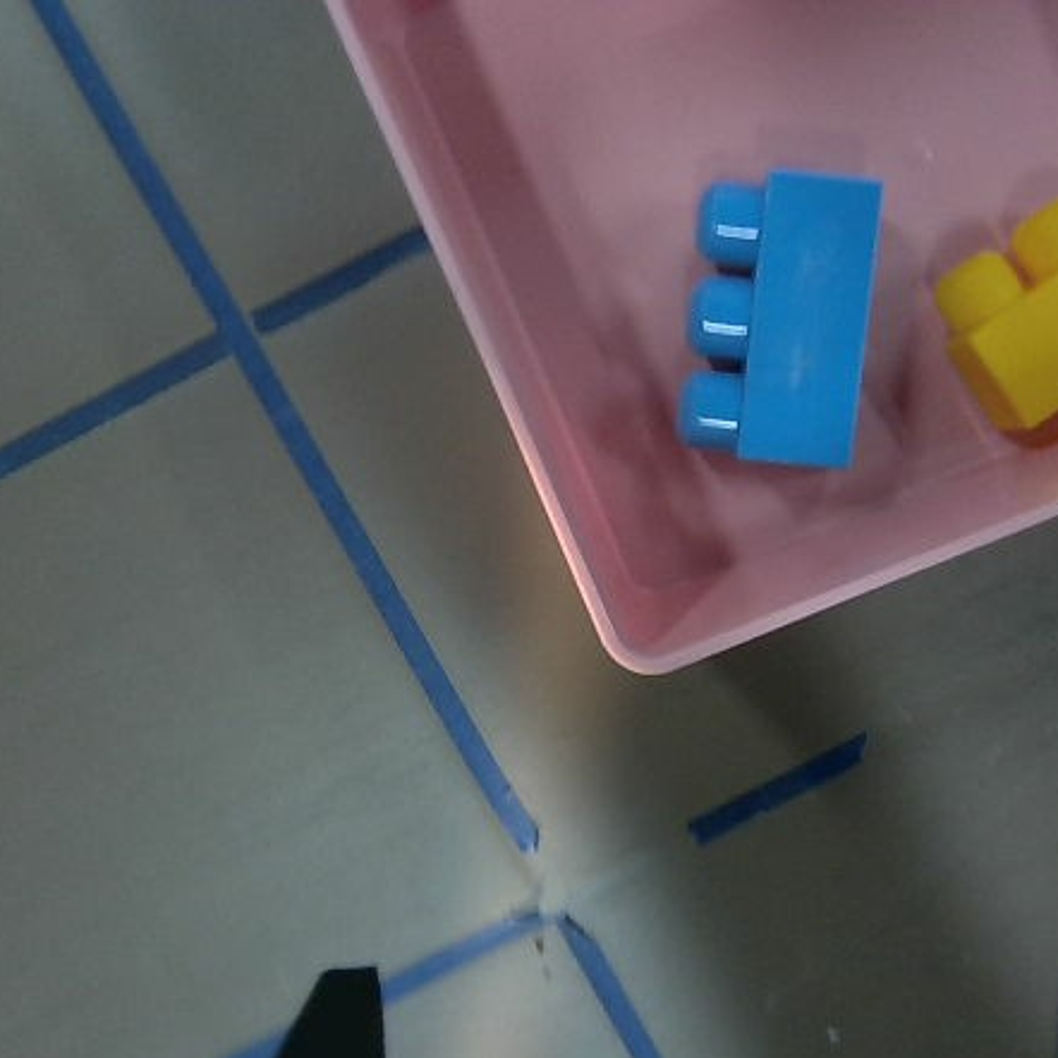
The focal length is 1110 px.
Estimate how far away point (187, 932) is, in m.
0.427
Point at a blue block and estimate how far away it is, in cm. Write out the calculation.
Position in the image: (786, 324)
Endpoints: (764, 459), (794, 173)
Size in the image = √((794 - 764)² + (459 - 173)²) = 288 px
Actual size ≈ 9.4 cm
Distance from the camera = focal length · actual size / size in the image = 1110 · 9.4 / 288 = 36.2 cm
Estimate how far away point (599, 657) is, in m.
0.419
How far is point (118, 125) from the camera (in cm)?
39.7
